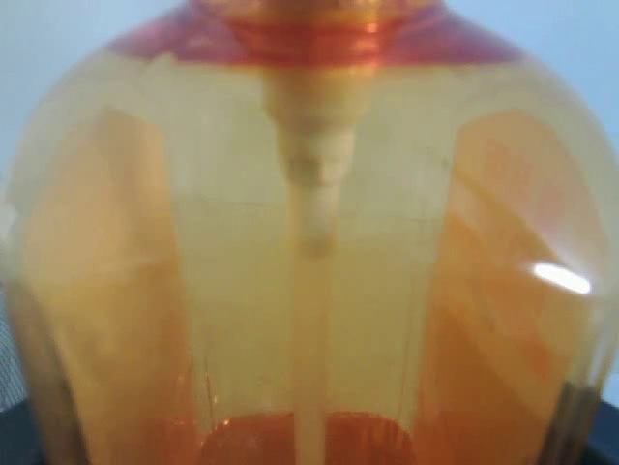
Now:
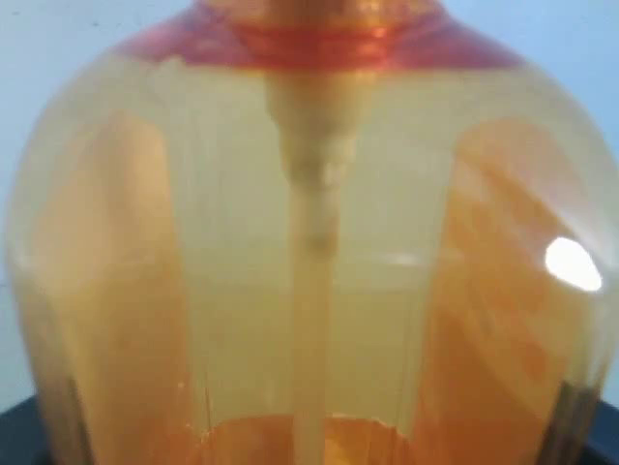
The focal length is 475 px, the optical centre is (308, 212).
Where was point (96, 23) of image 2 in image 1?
out of view
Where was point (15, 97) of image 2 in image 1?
out of view
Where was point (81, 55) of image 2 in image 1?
out of view
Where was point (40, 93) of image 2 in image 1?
out of view
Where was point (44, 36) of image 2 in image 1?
out of view
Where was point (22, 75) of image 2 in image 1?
out of view
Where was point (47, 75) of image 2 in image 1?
out of view
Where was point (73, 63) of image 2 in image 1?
out of view
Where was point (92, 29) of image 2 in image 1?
out of view
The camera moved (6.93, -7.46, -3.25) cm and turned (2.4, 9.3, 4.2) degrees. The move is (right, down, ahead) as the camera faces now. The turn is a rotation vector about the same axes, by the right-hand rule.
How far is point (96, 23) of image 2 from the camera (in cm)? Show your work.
Match in image 1: out of view, so can't triangulate
Estimated depth ~ 41.1 cm
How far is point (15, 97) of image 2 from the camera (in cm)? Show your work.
Match in image 1: out of view, so can't triangulate
Estimated depth ~ 43.0 cm
